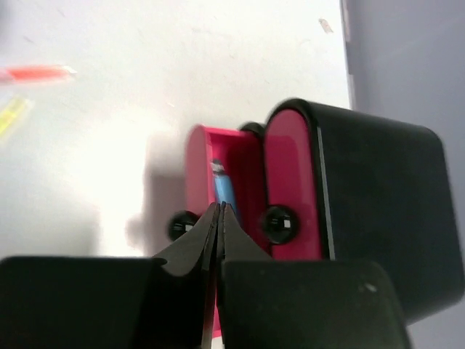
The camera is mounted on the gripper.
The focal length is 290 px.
Measured from the fingertips, the blue pen at (224, 189) is 124 mm away.
To grasp the open drawer at (197, 167), the jaws have to slide left.
To be level with the open drawer at (197, 167), the gripper must still advance 82 mm.
